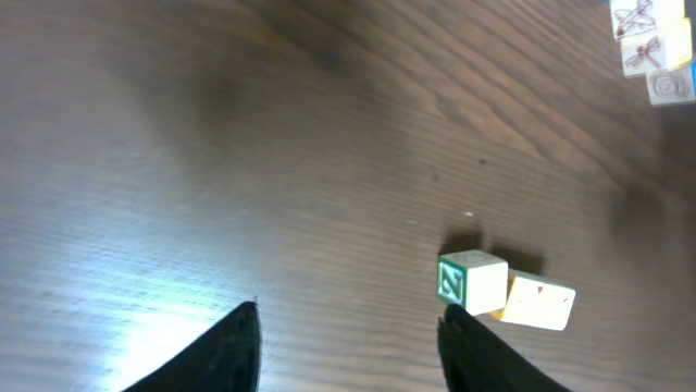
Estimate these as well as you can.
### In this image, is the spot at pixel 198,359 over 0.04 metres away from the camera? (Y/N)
Y

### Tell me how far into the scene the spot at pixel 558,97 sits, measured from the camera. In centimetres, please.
around 25.7 centimetres

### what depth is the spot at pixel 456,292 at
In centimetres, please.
around 21.7 centimetres

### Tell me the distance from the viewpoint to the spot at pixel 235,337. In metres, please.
around 0.076 metres

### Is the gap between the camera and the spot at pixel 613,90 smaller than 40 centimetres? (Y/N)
Y

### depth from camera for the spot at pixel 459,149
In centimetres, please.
around 22.8 centimetres

